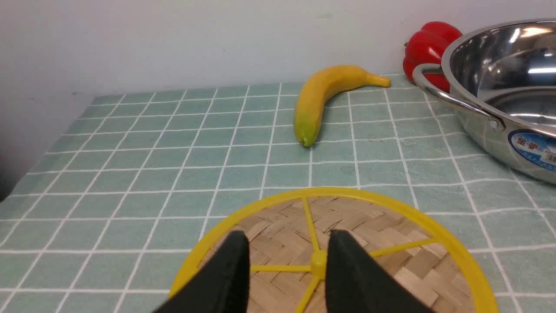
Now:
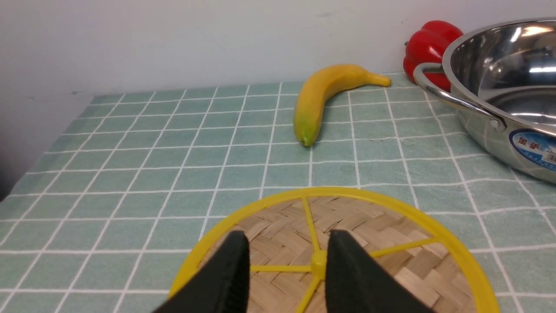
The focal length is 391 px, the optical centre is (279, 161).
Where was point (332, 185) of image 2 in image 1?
[332, 185]
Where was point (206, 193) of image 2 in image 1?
[206, 193]
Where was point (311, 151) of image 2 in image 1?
[311, 151]
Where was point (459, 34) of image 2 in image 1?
[458, 34]
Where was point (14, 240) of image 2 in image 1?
[15, 240]
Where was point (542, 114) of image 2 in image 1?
[541, 115]
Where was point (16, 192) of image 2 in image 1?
[17, 192]
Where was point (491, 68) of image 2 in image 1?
[490, 68]
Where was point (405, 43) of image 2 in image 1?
[405, 44]
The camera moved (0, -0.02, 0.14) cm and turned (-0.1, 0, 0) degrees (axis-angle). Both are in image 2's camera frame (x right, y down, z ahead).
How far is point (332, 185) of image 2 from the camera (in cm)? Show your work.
Match in image 1: (332, 185)
Lens distortion: small
With the camera's turn undone = (332, 185) rotated by (0.1, 0, 0) degrees = (332, 184)
Disparity in y = 184 − 185 = -1 px, too small to triangulate
Depth ≈ 35.7 cm
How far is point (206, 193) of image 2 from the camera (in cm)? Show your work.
Match in image 1: (206, 193)
Lens distortion: small
With the camera's turn undone = (206, 193) rotated by (0.1, 0, 0) degrees = (206, 192)
Disparity in y = 192 − 193 = -1 px, too small to triangulate
Depth ≈ 36.3 cm
